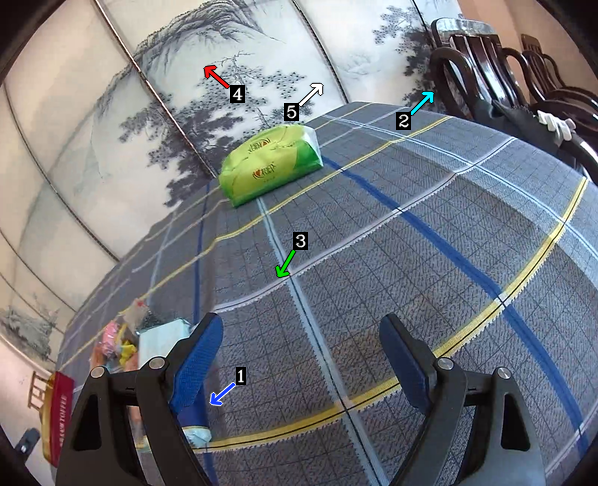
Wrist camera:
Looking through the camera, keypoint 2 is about 661 mm away.
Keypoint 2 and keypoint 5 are 496 mm apart.
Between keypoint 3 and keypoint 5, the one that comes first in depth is keypoint 3.
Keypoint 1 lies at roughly 130 mm from the camera.
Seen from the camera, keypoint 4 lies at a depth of 432 mm.
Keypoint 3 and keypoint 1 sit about 115 mm from each other.
